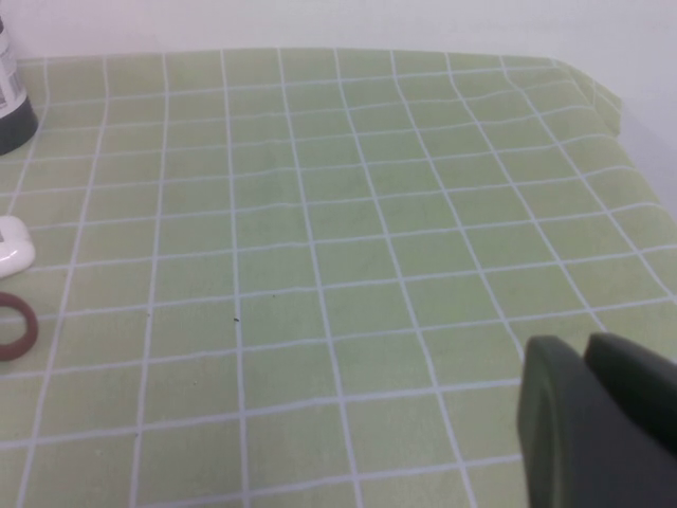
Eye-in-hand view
Query: From the camera, how far is pixel column 659, row 311, in cm? No need to be exact.
Result: 41
Query: Estimate the distance between the camera and pixel column 89, row 252. [cm] No need to be exact.
Result: 43
Query: Say which is more distant from the camera: pixel column 254, row 421 or pixel column 88, row 242.
Result: pixel column 88, row 242
Query: Pixel column 348, row 66 farther than pixel column 433, row 432 by, in cm? No need to be exact.
Result: 27
Query: At what distance from the camera does pixel column 226, row 311 appear, in cm? No need to be exact.
Result: 40
Query: Can you measure pixel column 254, row 421 to pixel column 226, row 311, in cm? No need to be exact.
Result: 8
Query: Tell me how far it is between pixel column 89, row 252 and pixel column 88, row 242. [cm] No need to be exact.
Result: 1
